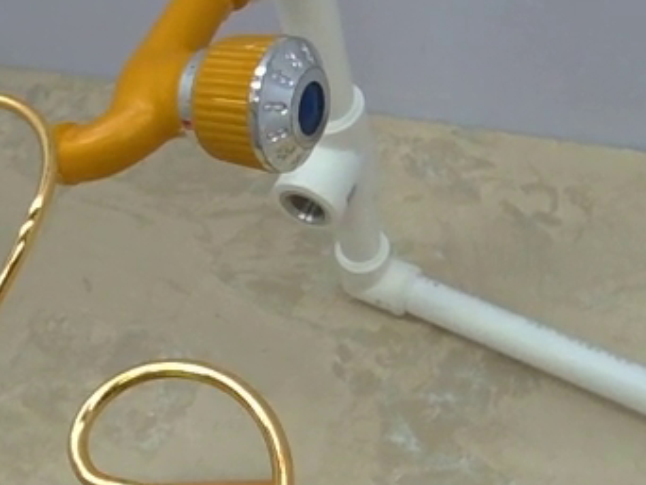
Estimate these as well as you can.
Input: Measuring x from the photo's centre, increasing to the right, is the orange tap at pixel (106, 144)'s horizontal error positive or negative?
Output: negative
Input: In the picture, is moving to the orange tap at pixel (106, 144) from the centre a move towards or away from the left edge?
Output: towards
